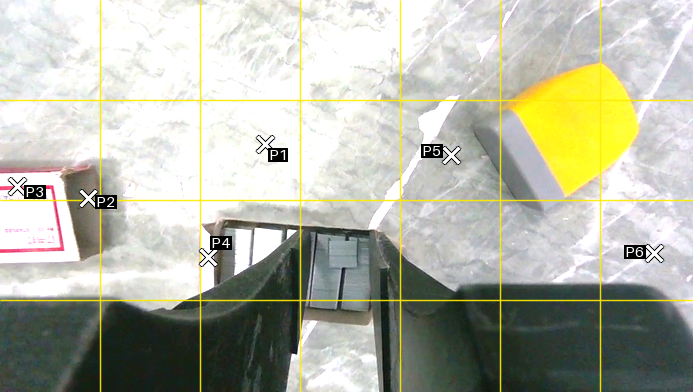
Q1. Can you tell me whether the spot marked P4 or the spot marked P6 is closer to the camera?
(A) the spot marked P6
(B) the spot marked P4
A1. B

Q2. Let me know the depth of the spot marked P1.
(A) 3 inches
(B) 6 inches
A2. B

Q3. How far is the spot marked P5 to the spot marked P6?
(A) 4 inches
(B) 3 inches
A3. A

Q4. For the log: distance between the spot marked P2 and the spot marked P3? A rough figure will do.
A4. 1 inch.

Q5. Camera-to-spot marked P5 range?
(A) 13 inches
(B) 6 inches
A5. B

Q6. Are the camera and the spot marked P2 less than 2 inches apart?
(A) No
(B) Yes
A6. A

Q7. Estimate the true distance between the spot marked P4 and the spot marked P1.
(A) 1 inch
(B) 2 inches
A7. B

